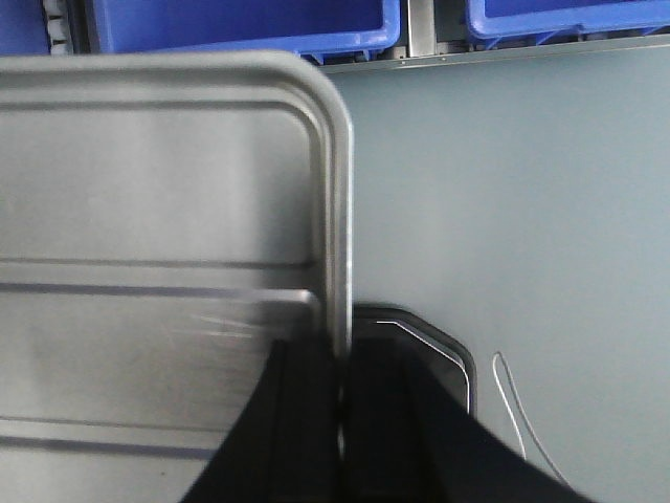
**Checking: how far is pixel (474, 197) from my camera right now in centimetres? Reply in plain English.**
Pixel (474, 197) sits about 91.3 cm away.

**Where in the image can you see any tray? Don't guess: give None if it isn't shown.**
(158, 209)

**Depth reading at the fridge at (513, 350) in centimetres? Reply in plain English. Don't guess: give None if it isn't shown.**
None

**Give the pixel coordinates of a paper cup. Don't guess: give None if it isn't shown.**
None

